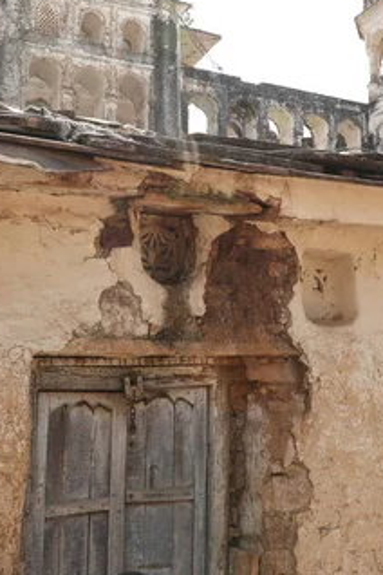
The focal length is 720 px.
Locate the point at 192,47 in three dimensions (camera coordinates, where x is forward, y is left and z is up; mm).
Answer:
(16556, -22, 5564)

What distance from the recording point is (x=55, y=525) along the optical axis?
3407 millimetres

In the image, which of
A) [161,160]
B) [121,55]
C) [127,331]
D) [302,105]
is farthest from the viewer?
[302,105]

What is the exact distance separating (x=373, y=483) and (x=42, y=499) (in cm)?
168

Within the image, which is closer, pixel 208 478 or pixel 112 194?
pixel 112 194

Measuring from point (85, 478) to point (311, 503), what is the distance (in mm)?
1122

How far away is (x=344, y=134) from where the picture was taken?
54.8 ft

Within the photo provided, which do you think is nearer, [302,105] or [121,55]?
[121,55]

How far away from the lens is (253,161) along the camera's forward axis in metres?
3.09

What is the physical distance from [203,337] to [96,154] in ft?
3.88

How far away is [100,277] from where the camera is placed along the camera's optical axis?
338 centimetres

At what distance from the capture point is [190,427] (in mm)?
3766

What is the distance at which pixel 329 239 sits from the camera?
3838 mm

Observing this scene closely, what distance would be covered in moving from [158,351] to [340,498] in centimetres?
122

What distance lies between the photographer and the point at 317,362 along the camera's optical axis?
12.1ft

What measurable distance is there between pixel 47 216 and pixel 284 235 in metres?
1.22

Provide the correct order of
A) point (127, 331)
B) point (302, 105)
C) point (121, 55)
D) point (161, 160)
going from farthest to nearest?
point (302, 105) → point (121, 55) → point (127, 331) → point (161, 160)

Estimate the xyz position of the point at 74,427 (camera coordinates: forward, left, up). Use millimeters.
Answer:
(3489, 551, -661)

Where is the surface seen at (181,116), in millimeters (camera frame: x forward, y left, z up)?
(14198, 194, 3389)

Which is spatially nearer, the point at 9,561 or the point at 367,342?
the point at 9,561

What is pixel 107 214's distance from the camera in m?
3.41

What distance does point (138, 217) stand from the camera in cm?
355

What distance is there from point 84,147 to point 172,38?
39.3 ft
